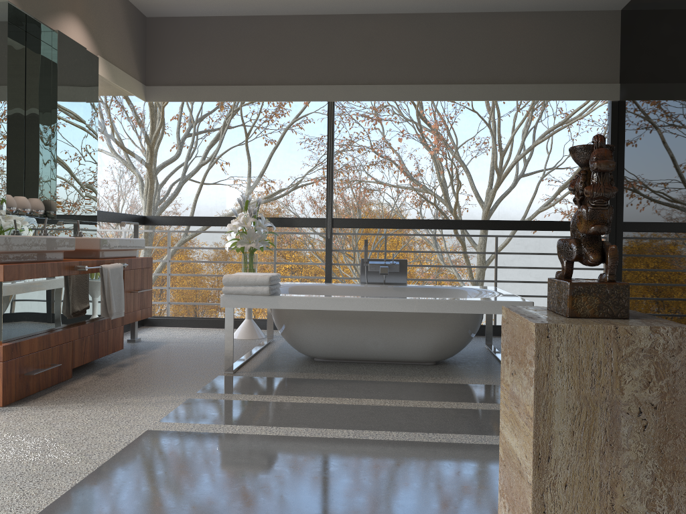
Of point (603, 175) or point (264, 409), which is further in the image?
point (264, 409)

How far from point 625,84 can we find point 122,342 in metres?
4.71

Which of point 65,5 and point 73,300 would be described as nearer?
point 73,300

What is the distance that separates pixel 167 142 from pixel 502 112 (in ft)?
14.7

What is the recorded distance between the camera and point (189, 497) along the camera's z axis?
1.94 meters

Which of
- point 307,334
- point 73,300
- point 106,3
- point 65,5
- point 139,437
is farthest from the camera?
point 106,3

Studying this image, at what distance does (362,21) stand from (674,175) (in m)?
3.02

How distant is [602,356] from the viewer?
3.60 ft

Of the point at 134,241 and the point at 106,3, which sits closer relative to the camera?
the point at 134,241

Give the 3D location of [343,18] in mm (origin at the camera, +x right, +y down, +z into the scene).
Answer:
(3, -2190, 5586)

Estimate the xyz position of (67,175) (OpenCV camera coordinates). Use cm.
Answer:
(-201, -56, 433)

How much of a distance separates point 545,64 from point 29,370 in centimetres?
481

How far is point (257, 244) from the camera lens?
16.7 ft

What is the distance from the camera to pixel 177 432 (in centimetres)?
260

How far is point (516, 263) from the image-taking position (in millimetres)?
7246

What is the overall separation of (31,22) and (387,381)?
3355 mm

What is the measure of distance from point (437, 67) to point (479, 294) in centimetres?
227

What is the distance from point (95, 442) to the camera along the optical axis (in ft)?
8.06

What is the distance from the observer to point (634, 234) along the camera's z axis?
197 inches

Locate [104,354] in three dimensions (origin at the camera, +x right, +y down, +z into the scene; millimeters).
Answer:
(-1604, 694, 3989)

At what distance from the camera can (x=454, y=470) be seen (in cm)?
222

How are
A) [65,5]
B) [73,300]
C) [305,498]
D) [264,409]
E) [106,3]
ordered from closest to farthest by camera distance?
[305,498], [264,409], [73,300], [65,5], [106,3]

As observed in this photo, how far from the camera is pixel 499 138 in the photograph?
17227mm
